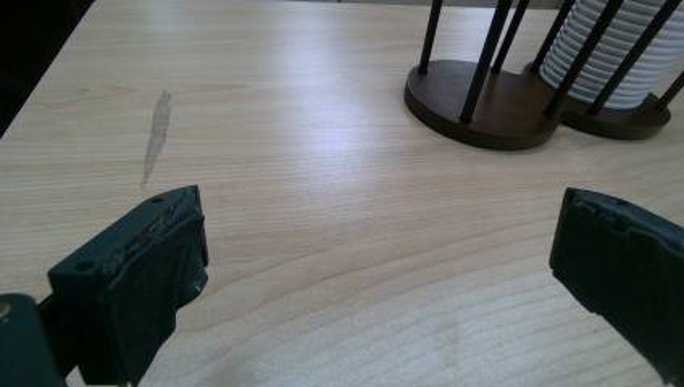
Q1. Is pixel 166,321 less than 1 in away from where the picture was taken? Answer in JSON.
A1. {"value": false}

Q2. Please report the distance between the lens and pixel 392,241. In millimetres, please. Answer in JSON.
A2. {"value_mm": 158}

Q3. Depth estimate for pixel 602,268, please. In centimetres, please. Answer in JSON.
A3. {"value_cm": 7.5}

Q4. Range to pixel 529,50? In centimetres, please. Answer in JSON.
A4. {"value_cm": 36.0}

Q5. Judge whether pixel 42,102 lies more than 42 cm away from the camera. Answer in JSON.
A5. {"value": false}

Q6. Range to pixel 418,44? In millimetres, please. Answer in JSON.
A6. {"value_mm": 338}

